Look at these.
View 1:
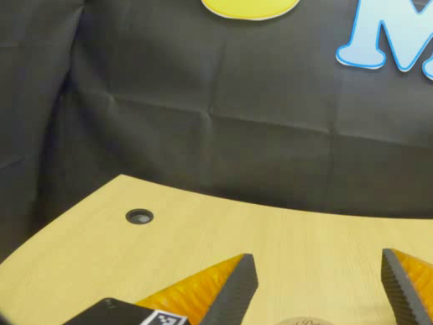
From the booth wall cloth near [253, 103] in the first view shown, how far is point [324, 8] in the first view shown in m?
0.356 m
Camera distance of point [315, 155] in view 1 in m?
0.654 m
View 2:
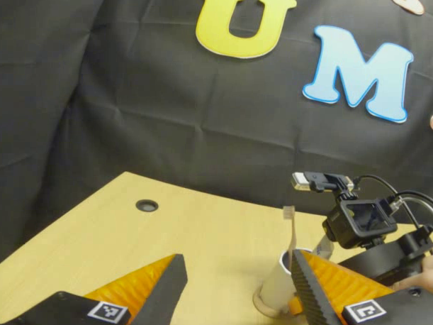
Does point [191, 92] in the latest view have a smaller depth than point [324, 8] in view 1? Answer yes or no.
No
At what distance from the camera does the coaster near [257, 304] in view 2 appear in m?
0.306 m
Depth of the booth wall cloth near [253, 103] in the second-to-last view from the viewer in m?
0.673 m
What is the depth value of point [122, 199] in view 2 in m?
0.544 m
